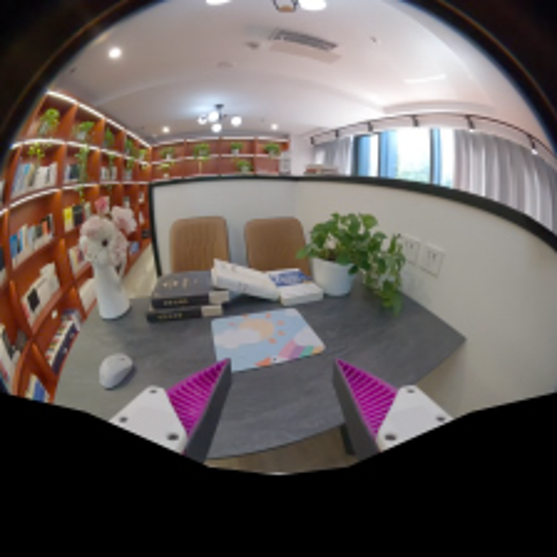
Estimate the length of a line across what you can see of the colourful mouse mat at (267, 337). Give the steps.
Physical size ≈ 26.2 cm
Edge pixels: (213, 347), (314, 330)
Size in the image = √((314 − 213)² + (347 − 330)²) = 102 px
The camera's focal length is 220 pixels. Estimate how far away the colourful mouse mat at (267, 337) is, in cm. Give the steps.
Depth = focal length × physical size ÷ size in the image = 220 × 26.2 ÷ 102 = 56.5 cm
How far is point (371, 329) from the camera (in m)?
0.569
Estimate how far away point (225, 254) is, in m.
1.483
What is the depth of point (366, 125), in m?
2.543
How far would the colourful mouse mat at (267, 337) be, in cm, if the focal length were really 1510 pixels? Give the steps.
Depth = focal length × physical size ÷ size in the image = 1510 × 26.2 ÷ 102 = 387.9 cm
